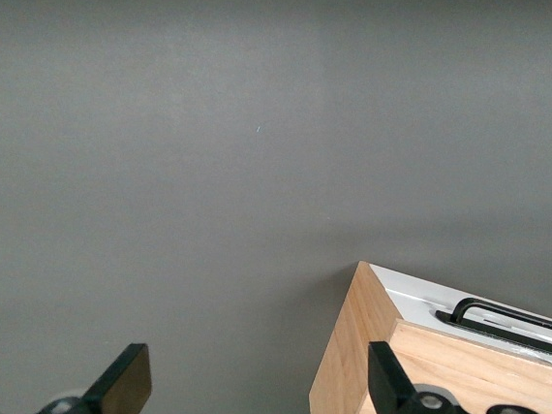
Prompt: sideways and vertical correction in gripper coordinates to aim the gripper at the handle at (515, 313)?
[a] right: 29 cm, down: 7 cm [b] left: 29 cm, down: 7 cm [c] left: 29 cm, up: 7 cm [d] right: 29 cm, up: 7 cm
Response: a

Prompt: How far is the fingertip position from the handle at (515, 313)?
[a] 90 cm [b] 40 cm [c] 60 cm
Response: b

